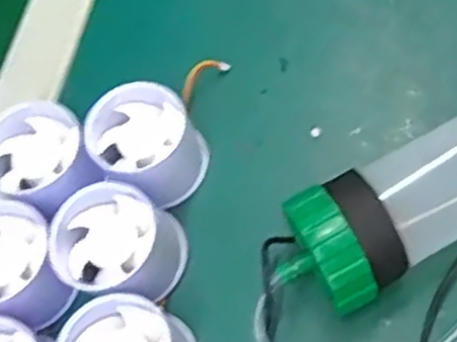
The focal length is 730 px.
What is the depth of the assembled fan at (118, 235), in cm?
37.0
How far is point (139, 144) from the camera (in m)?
0.37
